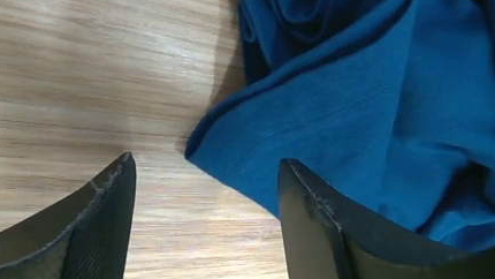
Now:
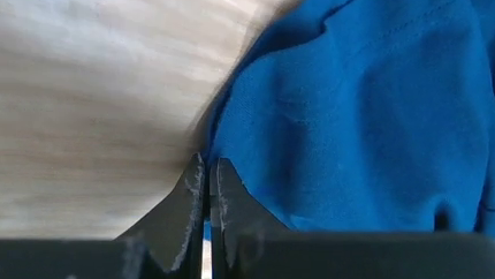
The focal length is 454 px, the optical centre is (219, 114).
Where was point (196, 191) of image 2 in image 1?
on the gripper
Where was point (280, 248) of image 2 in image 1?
on the gripper
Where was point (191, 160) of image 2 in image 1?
on the gripper
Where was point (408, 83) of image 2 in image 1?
out of view
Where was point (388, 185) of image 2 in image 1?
out of view
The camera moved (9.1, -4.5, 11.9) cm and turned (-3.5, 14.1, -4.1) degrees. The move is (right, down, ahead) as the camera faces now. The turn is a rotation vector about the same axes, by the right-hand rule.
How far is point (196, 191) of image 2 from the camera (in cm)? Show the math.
Match in image 1: it moves with the camera, so can't triangulate
Depth by eye ≈ 11.5 cm
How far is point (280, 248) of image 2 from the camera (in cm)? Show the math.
Match in image 1: it moves with the camera, so can't triangulate
Depth by eye ≈ 3.5 cm
